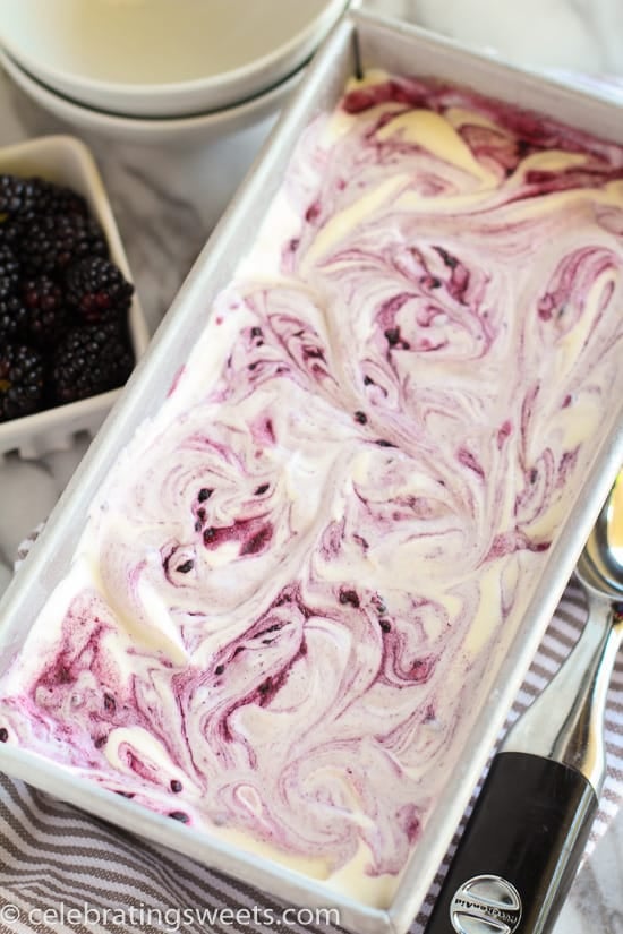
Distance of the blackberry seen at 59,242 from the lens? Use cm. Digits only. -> 63.6
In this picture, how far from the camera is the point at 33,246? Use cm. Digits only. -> 63.4
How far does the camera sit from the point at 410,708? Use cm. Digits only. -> 55.8
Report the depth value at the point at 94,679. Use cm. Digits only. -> 56.7
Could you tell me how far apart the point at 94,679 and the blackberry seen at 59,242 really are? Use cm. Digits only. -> 14.3
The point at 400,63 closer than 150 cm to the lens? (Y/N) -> Y
